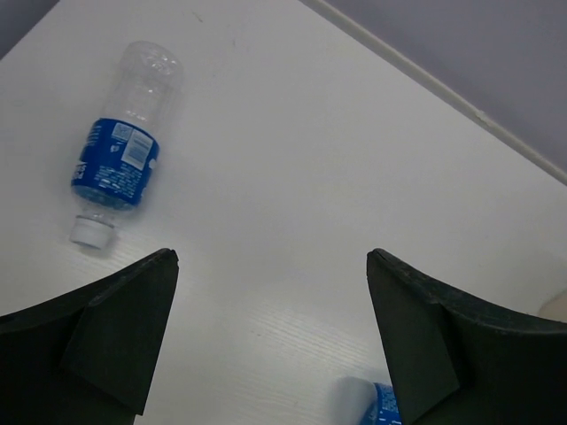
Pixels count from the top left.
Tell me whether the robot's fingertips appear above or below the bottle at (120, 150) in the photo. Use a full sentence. The robot's fingertips appear below the bottle at (120, 150) in the photo.
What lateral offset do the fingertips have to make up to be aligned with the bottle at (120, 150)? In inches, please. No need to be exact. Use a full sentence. Centering the tool tip on the bottle at (120, 150) calls for a sideways translation of 6 in to the left.
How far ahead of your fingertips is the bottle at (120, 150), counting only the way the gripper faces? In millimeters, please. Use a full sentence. The remaining forward travel before the fingers are even with the bottle at (120, 150) is 158 mm.
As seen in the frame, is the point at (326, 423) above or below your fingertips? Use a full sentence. The point at (326, 423) appears below the fingertips in the frame.
